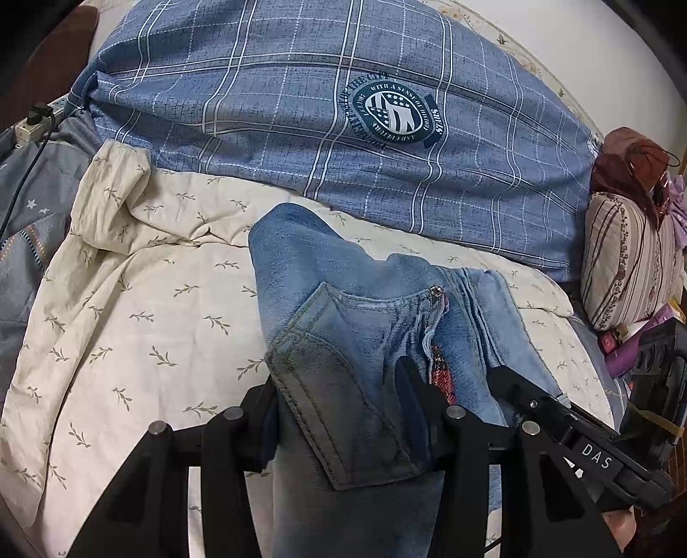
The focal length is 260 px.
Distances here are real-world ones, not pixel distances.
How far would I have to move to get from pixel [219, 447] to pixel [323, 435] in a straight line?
~4.5 cm

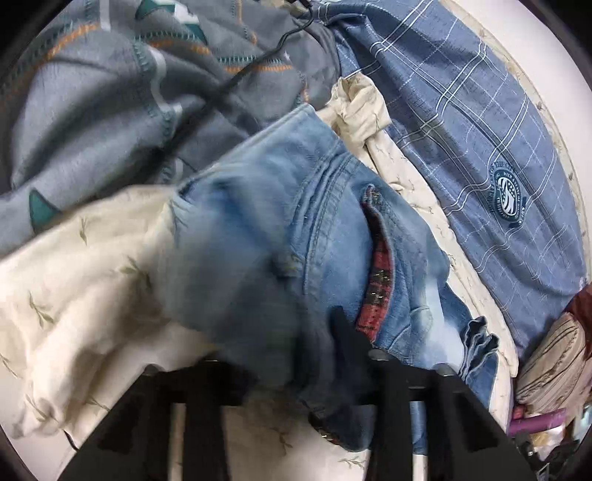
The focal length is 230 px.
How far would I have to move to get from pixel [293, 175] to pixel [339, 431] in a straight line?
~14.4 cm

